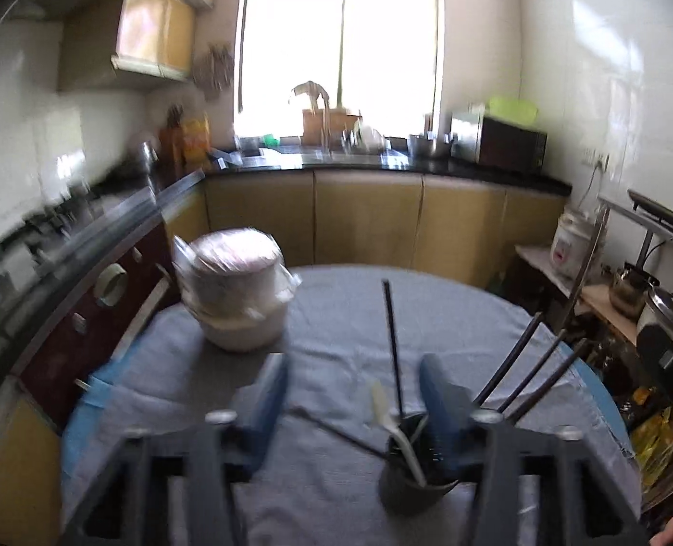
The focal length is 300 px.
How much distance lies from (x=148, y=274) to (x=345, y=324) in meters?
0.492

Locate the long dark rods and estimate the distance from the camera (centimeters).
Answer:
(509, 360), 21.8 centimeters

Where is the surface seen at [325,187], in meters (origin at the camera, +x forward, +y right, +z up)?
(1.075, -0.042, 0.322)

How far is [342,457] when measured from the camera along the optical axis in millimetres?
297

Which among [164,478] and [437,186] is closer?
[164,478]

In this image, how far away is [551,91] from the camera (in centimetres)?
108.9

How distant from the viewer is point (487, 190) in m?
1.124

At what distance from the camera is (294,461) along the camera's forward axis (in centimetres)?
29.1

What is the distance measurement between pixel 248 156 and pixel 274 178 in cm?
43.9

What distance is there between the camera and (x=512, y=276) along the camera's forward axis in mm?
1284

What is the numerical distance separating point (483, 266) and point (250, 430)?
142.9 cm

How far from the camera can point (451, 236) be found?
1.212 metres

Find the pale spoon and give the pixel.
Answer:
(389, 419)

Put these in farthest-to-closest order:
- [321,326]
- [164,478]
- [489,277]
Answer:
[489,277], [321,326], [164,478]

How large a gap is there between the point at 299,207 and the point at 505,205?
2.971 ft

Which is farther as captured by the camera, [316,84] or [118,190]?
[316,84]

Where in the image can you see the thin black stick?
(393, 349)

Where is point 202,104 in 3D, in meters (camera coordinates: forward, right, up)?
(1.306, -0.740, 0.923)

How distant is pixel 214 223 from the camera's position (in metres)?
1.087

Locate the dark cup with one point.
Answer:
[405, 493]

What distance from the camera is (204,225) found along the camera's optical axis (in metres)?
1.034
